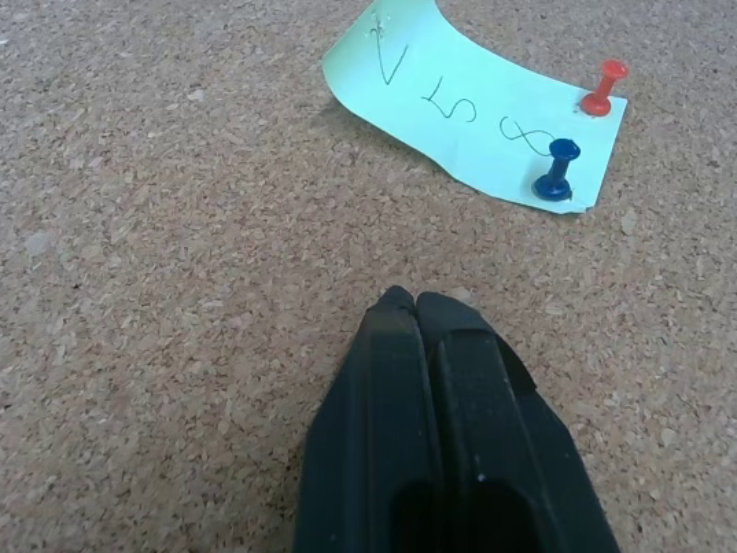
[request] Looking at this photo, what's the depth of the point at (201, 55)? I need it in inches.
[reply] 5.9 inches.
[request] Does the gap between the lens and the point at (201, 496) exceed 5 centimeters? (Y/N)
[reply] Y.
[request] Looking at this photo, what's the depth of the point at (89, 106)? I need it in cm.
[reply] 13.5 centimeters.
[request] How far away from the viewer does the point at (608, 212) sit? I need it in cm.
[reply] 12.8 centimeters.
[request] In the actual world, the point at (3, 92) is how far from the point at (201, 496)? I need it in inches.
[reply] 4.6 inches.
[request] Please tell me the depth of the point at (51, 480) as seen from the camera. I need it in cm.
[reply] 8.7 centimeters.
